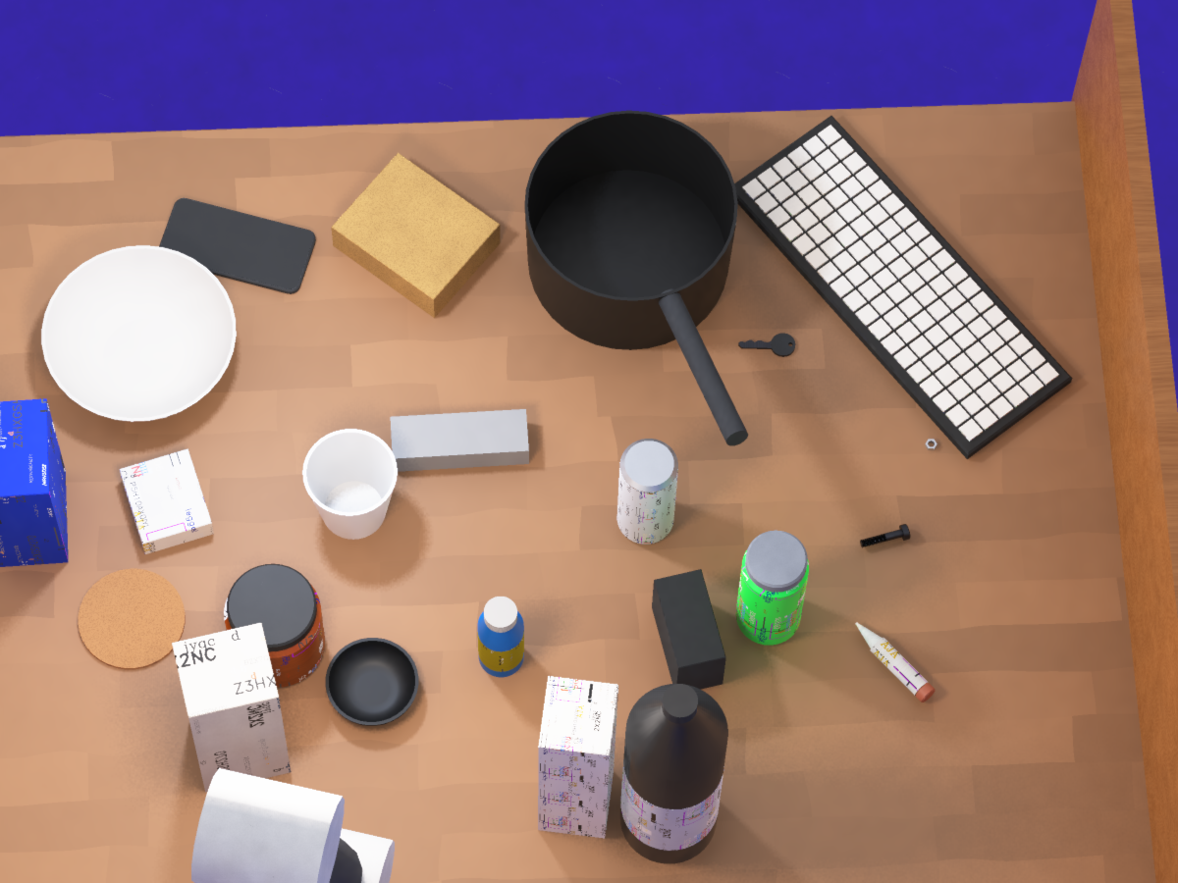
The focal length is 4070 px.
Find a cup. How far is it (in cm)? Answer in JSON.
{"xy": [350, 481], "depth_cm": 381.4}
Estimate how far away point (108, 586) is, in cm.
376.8
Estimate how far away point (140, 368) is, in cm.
385.7
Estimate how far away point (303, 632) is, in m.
3.648
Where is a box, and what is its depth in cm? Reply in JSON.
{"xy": [166, 501], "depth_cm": 377.7}
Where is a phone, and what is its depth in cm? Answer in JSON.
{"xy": [240, 244], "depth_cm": 390.7}
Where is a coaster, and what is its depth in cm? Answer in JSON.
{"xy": [131, 618], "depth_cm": 375.6}
